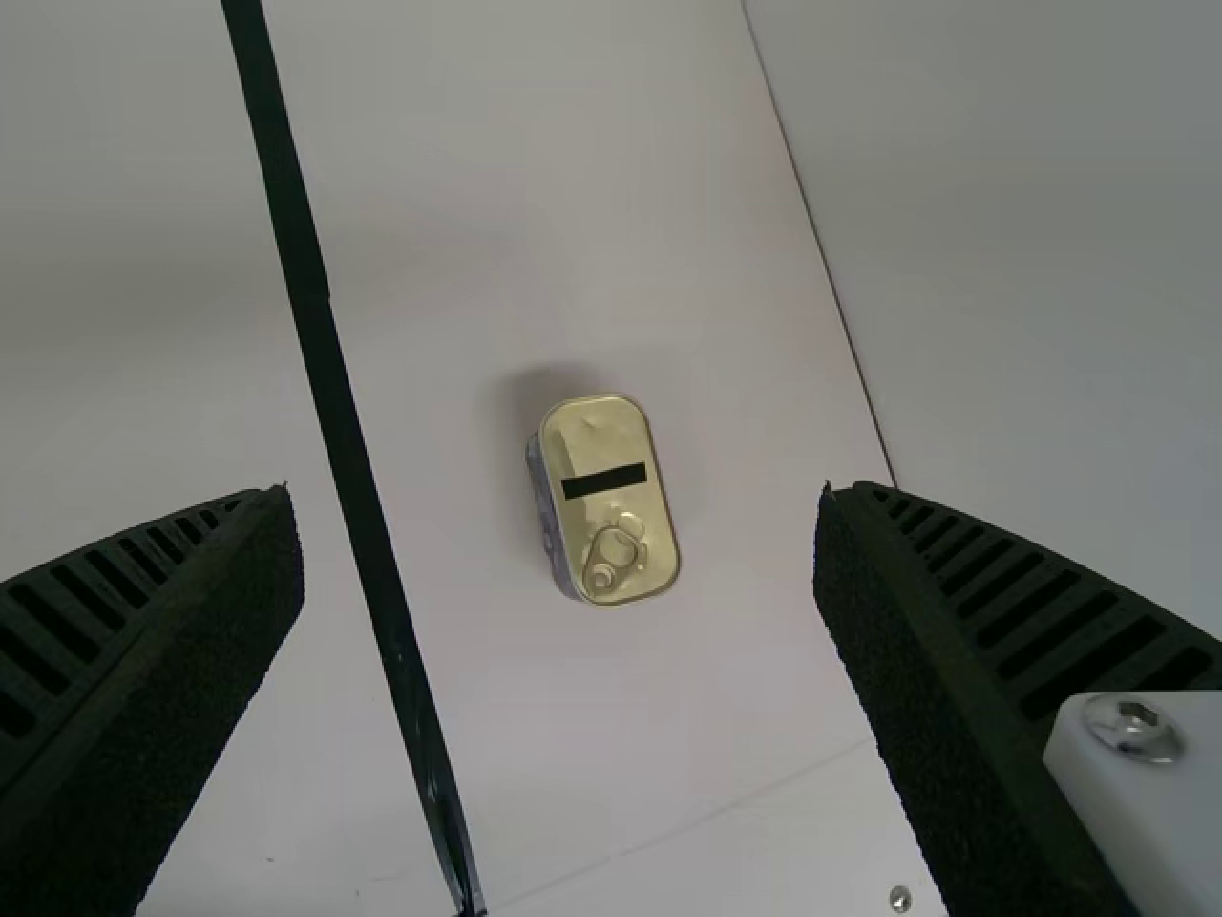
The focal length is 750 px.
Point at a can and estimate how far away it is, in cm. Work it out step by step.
Pixel: (592, 459)
Edge pixels: (576, 400), (624, 603)
Size in pixels = sqrt((624 - 576)**2 + (603 - 400)**2) = 209 px
Physical size ~ 9.9 cm
Depth = focal length * physical size / size in pixels = 750 * 9.9 / 209 = 35.5 cm
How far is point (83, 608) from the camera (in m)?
0.08
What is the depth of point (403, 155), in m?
0.41
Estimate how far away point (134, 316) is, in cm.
35.2
